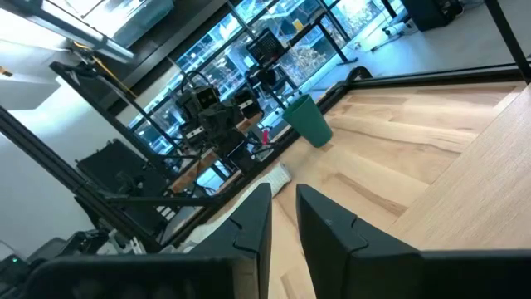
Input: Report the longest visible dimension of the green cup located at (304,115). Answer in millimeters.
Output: Roughly 121 millimeters
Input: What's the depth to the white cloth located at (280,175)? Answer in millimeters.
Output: Roughly 608 millimeters
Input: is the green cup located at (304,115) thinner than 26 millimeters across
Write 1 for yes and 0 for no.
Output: 0
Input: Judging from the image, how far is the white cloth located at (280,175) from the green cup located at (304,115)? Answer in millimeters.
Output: Roughly 142 millimeters
